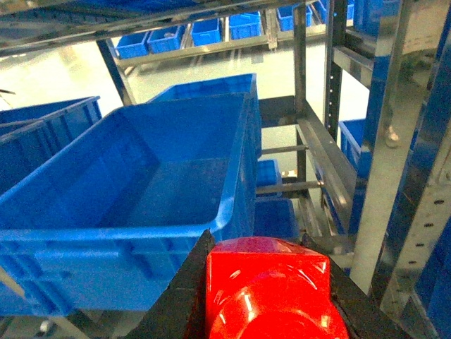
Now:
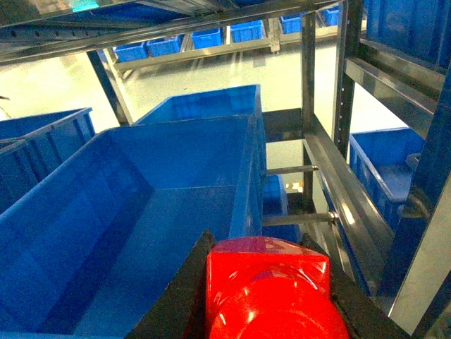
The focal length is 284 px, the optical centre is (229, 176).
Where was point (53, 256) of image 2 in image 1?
[77, 208]
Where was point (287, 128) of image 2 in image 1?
[281, 114]
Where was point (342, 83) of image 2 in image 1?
[330, 71]
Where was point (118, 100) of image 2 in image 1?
[125, 88]
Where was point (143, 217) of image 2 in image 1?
[151, 184]
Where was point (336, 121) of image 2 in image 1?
[326, 107]
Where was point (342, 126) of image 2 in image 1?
[332, 111]
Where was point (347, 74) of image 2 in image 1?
[334, 62]
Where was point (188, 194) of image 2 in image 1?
[190, 166]
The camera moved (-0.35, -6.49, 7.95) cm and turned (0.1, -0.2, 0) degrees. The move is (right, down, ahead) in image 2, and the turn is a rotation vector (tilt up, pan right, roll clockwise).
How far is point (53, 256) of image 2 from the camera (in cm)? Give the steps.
Match in image 1: (77, 208)
Lens distortion: small
Corrected for the turn = (77, 208) rotated by (-0.1, 0.2, 0) degrees = (78, 208)
Disparity in y = 208 - 256 = -48 px
Pixels from centre = 208 - 176 = 32 px
Depth = (focal length * move down - pixels from centre * move ahead) / disparity = (284 * (-6.49) - 32 * 7.95) / (-48) = (-1843.16 - 254.4) / (-48) = -2097.56 / (-48) = 43.7 cm
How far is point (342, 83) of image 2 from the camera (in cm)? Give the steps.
Match in image 1: (330, 71)
Lens distortion: small
Corrected for the turn = (330, 71) rotated by (-0.1, 0.2, 0) degrees = (331, 71)
Disparity in y = 71 - 83 = -12 px
Pixels from centre = 71 - 176 = -105 px
Depth = (focal length * move down - pixels from centre * move ahead) / disparity = (284 * (-6.49) - (-105) * 7.95) / (-12) = (-1843.16 - (-834.75)) / (-12) = -1008.41 / (-12) = 84.0 cm
